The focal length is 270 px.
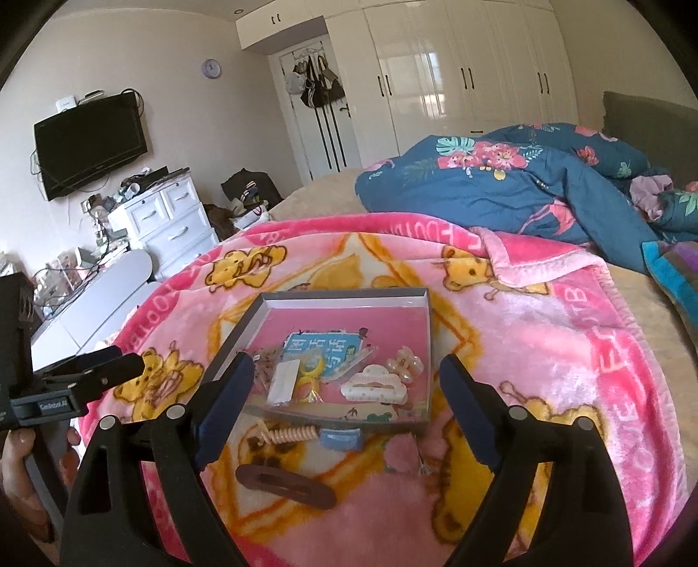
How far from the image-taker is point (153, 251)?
118.2 centimetres

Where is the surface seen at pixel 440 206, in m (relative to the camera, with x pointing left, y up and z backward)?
(-0.202, 0.175, -0.535)

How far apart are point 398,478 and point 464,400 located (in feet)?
0.649

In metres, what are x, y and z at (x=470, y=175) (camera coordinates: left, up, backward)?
(-0.268, 0.242, -0.501)

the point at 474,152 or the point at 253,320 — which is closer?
the point at 253,320

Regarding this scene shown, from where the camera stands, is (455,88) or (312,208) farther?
(455,88)

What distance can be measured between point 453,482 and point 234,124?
9.408 feet

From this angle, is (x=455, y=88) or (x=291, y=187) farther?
(x=291, y=187)

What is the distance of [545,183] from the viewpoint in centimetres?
43.3

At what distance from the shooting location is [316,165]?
3236 millimetres

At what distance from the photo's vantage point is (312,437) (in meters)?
0.269

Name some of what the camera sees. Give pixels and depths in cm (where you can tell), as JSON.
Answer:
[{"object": "brown hair clip", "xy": [286, 484], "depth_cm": 21.1}, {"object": "blue clip", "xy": [340, 438], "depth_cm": 24.3}, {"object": "peach spiral hair tie", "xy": [290, 435]}]

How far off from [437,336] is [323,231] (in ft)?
1.479

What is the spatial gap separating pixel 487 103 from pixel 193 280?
103.71 inches

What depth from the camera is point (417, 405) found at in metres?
0.283

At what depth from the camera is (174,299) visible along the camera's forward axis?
0.564 metres

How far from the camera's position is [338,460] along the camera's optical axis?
24.5 cm

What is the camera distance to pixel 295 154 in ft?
10.394
